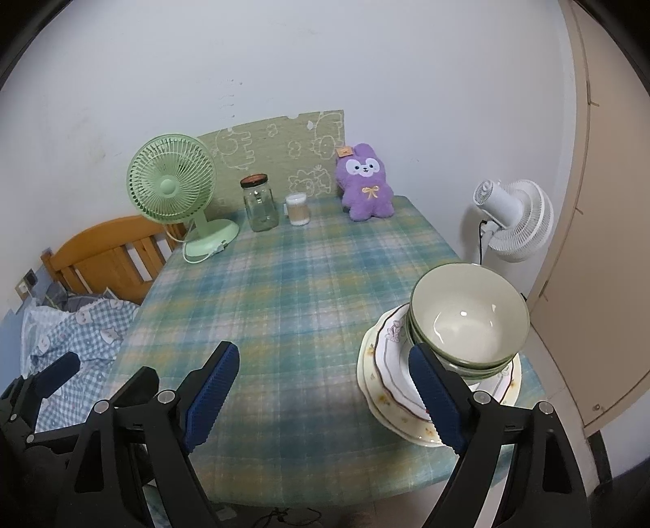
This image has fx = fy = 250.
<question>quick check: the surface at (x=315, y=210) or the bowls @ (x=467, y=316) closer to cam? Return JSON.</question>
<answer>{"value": "bowls @ (x=467, y=316)"}</answer>
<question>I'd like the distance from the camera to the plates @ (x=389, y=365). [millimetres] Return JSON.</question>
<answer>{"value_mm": 261}</answer>
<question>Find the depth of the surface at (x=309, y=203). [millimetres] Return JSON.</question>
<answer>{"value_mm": 715}</answer>
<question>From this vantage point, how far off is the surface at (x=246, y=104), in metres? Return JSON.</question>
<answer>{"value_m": 0.536}</answer>
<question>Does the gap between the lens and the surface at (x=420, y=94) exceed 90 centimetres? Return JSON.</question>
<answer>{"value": false}</answer>
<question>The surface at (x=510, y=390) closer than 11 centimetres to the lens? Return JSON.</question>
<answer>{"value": false}</answer>
